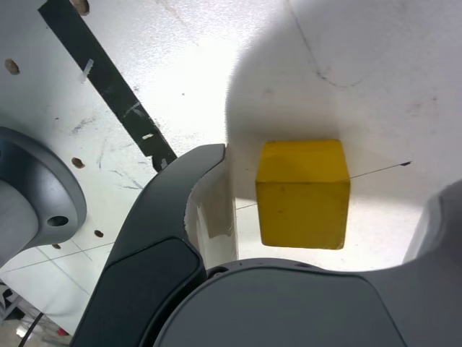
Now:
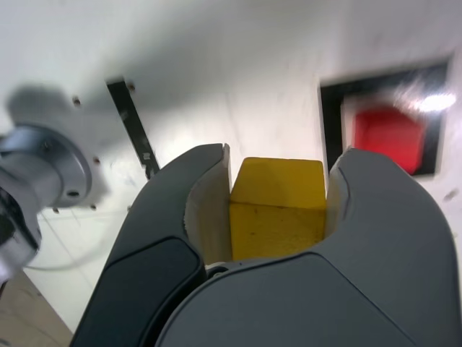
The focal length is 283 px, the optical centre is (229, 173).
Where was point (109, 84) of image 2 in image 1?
[48, 16]
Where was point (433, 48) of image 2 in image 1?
out of view
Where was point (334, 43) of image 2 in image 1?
out of view
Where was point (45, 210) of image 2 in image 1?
[43, 248]
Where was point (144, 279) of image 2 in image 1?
on the gripper
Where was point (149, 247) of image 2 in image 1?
on the gripper
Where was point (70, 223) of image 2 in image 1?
[78, 259]
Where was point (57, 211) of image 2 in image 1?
[58, 246]
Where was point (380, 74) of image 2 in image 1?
out of view
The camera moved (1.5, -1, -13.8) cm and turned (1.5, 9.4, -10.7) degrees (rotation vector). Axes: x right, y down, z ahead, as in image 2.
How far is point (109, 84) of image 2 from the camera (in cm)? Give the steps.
Match in image 1: (48, 16)
Lens distortion: small
With the camera's turn undone = (48, 16) rotated by (-1.5, -9.4, 10.7) degrees = (16, -31)
Parallax in y = -31 - 84 = -115 px
Pixels from centre = -31 - 173 = -204 px
Depth = (focal length * move down - pixels from centre * move ahead) / parallax = (283 * (-1) - (-204) * (-13.8)) / (-115) = (-283 - 2815.2) / (-115) = -3098.2 / (-115) = 26.9 cm
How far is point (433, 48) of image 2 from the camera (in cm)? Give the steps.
Match in image 1: out of view, so can't triangulate
Estimated depth ~ 21.2 cm
